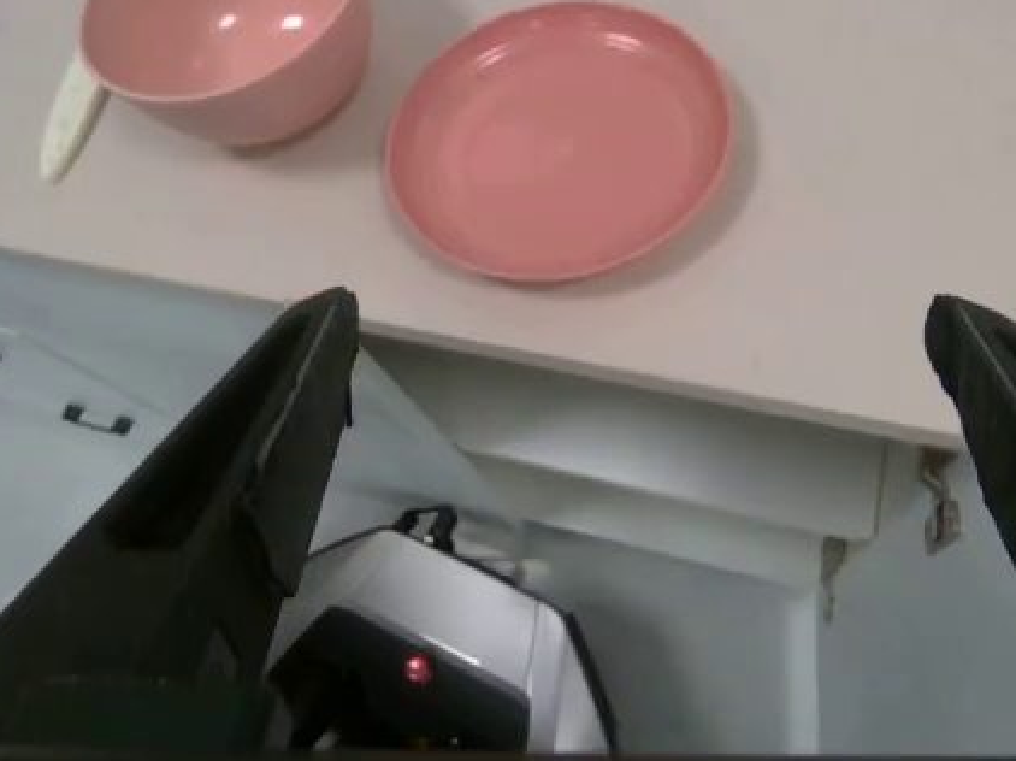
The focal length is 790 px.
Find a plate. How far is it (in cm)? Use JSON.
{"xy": [557, 138], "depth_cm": 43.7}
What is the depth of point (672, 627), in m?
1.021
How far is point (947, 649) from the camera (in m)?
0.440
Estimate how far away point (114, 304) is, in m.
0.493
